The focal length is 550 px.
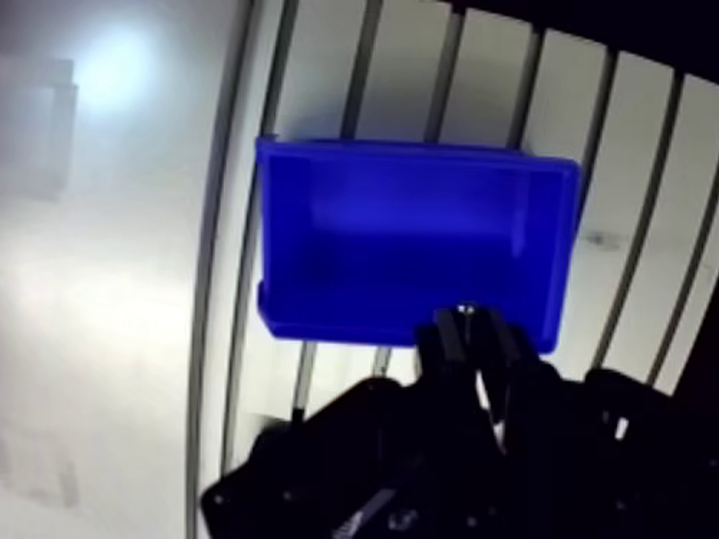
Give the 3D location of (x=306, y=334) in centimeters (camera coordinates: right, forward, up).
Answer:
(-2.9, 29.6, -3.5)

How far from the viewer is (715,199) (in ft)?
1.051

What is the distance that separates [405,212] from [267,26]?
14.4 centimetres

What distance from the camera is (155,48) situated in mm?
308

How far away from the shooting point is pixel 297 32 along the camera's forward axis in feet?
1.017

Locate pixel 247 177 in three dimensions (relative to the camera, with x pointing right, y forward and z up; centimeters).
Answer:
(-7.0, 33.8, 5.8)

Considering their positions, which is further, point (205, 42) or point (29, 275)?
point (29, 275)

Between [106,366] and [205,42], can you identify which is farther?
[106,366]

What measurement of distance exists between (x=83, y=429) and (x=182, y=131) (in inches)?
10.10

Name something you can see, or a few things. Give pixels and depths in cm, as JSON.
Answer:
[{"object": "blue bin", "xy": [337, 215], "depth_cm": 33.9}]

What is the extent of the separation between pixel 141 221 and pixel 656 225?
0.340 metres

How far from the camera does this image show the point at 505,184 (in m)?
0.325

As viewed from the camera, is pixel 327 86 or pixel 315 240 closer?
pixel 327 86

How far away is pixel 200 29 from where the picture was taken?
0.994 ft

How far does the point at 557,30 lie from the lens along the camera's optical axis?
0.977 ft

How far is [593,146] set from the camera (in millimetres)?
322

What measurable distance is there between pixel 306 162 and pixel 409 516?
25.9 centimetres

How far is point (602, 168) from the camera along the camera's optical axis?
320mm
